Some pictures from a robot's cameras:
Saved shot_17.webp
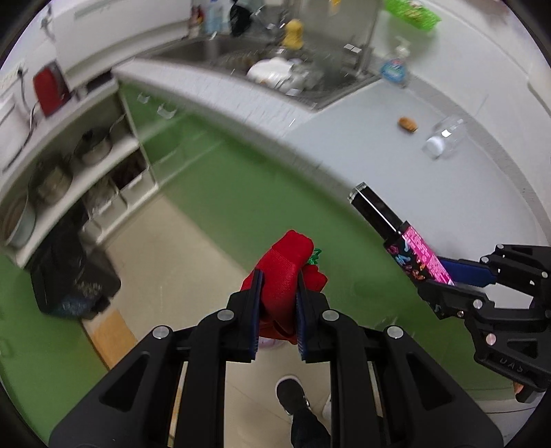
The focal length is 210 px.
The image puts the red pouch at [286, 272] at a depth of 9.7 cm.
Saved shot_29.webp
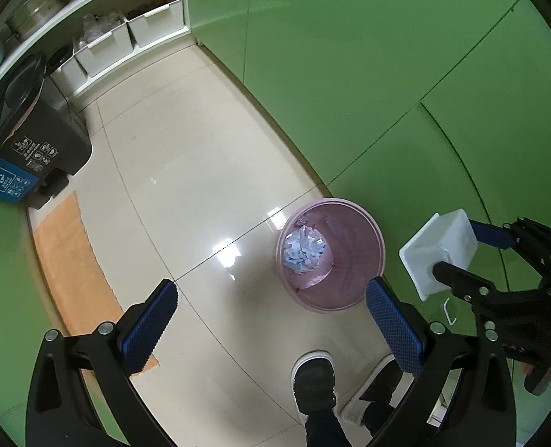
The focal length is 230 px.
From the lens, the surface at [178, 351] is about 49.9 cm away.
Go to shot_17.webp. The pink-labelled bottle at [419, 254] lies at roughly 12.0 cm from the camera.
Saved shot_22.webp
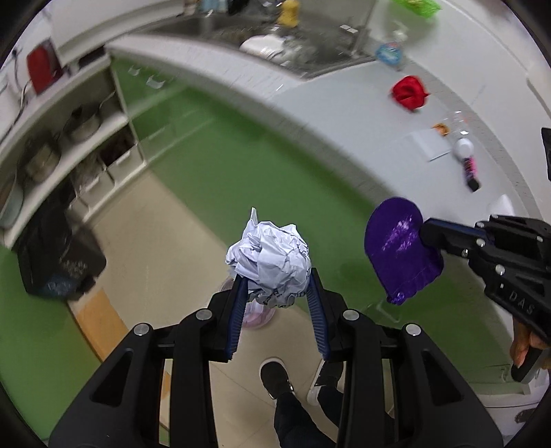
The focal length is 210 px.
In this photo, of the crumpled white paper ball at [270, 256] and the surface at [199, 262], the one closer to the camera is the crumpled white paper ball at [270, 256].
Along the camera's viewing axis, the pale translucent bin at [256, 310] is 83.2 cm out.
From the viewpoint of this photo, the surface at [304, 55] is 34.3 cm away.
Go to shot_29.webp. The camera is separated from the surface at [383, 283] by 9.7 cm.
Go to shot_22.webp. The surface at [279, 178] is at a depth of 32.3 cm.
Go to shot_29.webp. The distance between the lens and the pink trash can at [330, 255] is 55.9 cm.
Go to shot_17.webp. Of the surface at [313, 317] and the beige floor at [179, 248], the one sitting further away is the beige floor at [179, 248].
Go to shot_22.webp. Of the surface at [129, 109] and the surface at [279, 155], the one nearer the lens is the surface at [279, 155].
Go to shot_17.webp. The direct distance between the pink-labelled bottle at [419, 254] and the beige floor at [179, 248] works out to 107.4 cm.
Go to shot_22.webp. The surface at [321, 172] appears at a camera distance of 25.0 cm.
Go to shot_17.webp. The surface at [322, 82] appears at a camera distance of 40.4 cm.
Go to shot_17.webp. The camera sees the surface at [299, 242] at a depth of 10.9 cm.
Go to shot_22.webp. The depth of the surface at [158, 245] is 92.7 cm.
